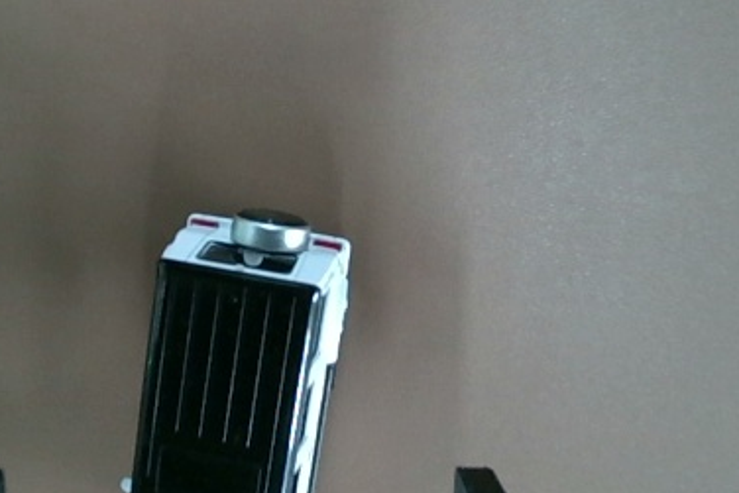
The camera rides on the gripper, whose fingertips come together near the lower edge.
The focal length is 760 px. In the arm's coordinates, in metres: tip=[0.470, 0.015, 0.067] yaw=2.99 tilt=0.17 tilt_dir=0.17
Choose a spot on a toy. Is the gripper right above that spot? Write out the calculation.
Toy: at (234, 433)
Going straight down, the gripper lands at: (257, 422)
Error right in the picture ≈ -0.006 m
Error up in the picture ≈ -0.004 m
Picture right, in the arm's axes = (cos(yaw), sin(yaw)) = (cos(2.99), sin(2.99)) = (-0.989, 0.151)
Picture up, in the arm's axes = (-sin(yaw), cos(yaw)) = (-0.151, -0.989)
Move = error right × picture right + error up × picture up = -0.006 × (-0.989, 0.151) + (-0.004) × (-0.151, -0.989) = (0.007, 0.003) m
New position = tip + move = (0.470, 0.015) + (0.007, 0.003) = (0.477, 0.018) m
Distance to move = √(0.007² + 0.003²) = 0.008 m
Lined up (within 0.02 m)? 0.008 < 0.02, so yes
